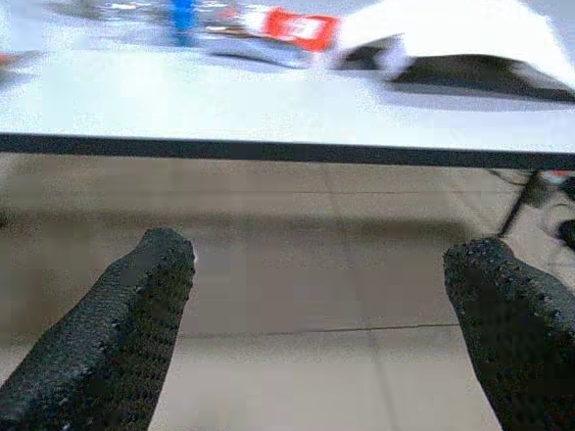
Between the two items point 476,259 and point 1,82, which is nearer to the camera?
point 476,259

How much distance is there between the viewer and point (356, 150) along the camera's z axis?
288mm

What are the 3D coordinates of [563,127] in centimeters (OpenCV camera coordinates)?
(23.4, -7.4, 32.6)

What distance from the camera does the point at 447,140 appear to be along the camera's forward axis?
11.70 inches

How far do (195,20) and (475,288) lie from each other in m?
0.38

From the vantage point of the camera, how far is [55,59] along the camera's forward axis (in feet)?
1.21

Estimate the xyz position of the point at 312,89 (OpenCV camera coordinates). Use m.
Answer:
(0.023, -0.114, 0.354)

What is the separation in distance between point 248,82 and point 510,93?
0.824 ft

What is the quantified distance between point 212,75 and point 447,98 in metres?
0.22

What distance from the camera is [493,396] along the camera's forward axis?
7.9cm

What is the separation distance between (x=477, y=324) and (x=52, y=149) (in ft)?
0.94

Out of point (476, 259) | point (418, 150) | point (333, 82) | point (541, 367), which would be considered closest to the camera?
point (541, 367)

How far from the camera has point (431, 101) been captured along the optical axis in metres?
0.35

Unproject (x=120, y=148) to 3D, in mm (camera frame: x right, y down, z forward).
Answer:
(-116, -47, 274)

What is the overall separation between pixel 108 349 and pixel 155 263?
23 millimetres

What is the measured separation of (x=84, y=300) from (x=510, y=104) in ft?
1.29

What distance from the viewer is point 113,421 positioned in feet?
0.20

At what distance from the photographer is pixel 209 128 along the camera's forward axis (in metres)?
0.29

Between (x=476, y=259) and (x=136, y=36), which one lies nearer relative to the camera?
(x=476, y=259)

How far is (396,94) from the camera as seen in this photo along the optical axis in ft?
1.16

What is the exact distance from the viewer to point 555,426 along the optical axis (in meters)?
0.06

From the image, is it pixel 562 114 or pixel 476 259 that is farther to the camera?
pixel 562 114

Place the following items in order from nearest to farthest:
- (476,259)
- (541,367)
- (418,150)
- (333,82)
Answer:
(541,367)
(476,259)
(418,150)
(333,82)
